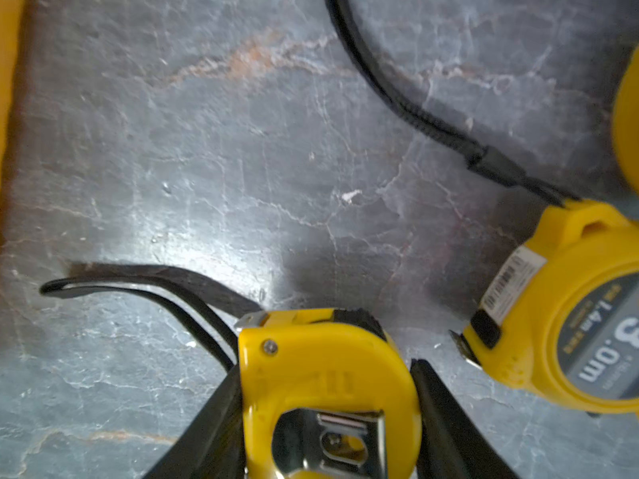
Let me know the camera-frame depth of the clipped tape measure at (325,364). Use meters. The depth of the clipped tape measure at (325,364) is 0.074 metres.
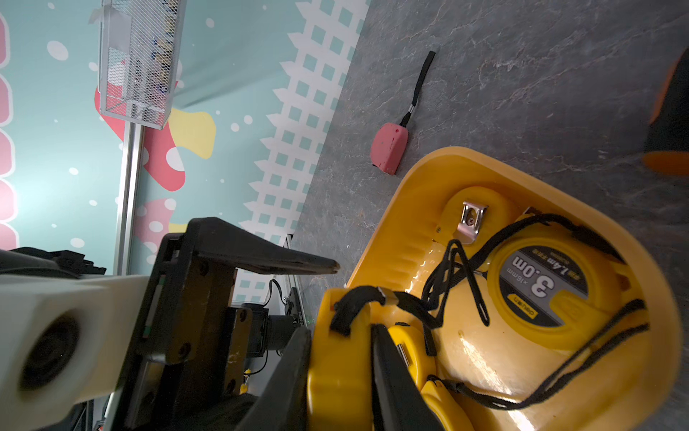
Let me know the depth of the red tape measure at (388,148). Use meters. The depth of the red tape measure at (388,148) is 0.323 metres.
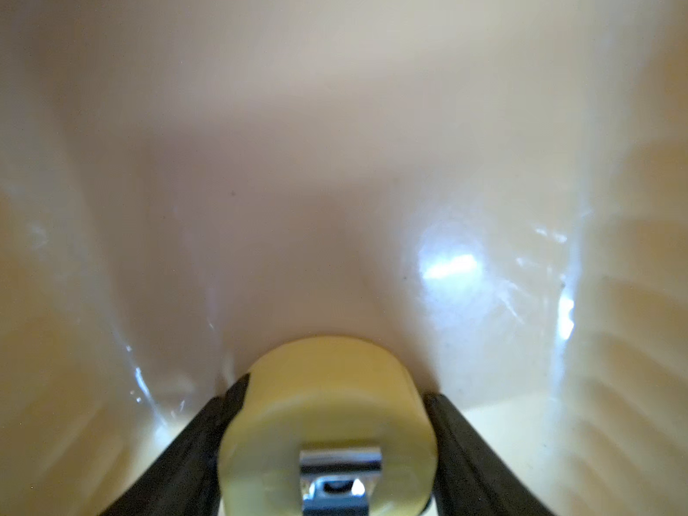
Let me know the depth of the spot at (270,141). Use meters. The depth of the spot at (270,141) is 0.062 metres.
